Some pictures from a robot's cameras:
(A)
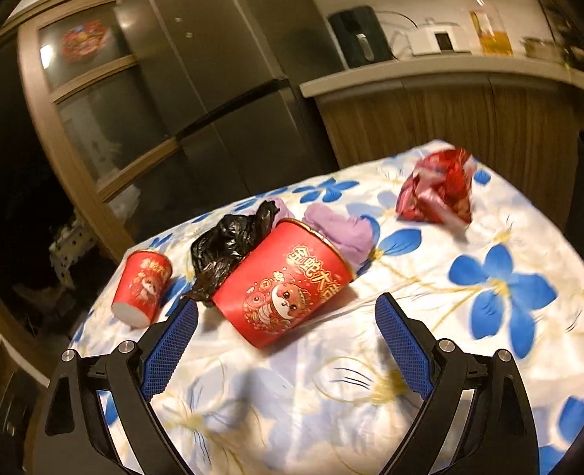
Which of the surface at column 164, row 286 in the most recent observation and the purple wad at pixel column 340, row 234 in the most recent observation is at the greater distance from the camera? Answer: The surface at column 164, row 286 in the most recent observation
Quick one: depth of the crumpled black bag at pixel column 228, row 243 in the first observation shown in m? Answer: Approximately 0.214 m
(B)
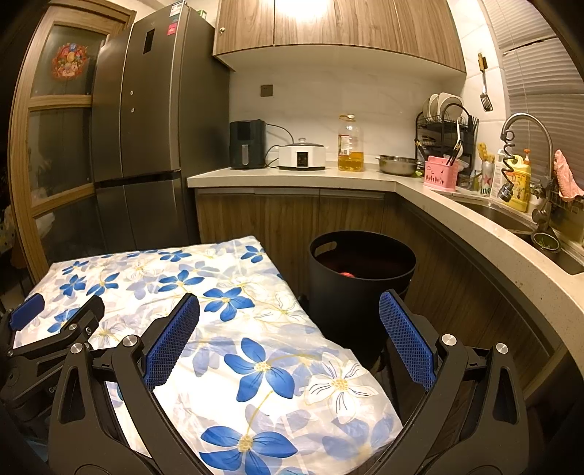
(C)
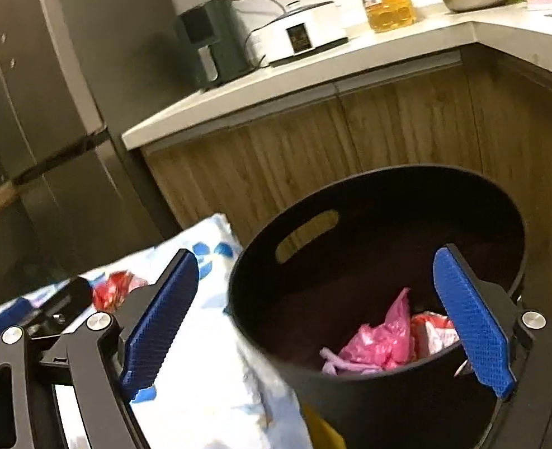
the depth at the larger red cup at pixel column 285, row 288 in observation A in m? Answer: Approximately 0.147 m
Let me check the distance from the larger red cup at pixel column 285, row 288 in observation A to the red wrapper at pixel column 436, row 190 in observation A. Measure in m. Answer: Approximately 0.163 m
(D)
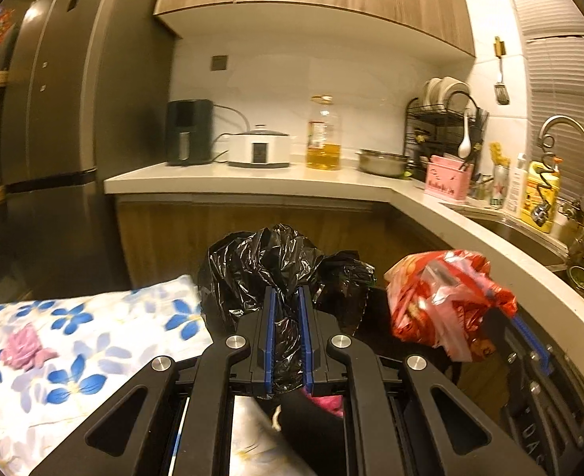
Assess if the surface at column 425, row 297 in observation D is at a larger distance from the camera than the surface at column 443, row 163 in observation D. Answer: No
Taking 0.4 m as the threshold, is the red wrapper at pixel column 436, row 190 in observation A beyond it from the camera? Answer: No
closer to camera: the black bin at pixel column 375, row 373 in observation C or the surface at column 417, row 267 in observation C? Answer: The black bin at pixel column 375, row 373 in observation C
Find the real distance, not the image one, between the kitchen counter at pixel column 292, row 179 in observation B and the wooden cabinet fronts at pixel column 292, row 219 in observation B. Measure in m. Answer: Approximately 0.186 m
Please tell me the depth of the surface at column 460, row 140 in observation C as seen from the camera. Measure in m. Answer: Approximately 0.694 m
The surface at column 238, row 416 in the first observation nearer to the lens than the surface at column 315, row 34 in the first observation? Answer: Yes
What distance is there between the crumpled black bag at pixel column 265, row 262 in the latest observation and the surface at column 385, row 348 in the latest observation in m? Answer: Approximately 0.233 m
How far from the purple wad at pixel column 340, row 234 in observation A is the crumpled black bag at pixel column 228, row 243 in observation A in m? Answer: Approximately 0.103 m
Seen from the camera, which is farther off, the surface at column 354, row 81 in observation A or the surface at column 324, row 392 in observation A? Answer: The surface at column 354, row 81 in observation A
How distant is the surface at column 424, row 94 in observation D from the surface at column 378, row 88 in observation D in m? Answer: Approximately 0.286 m
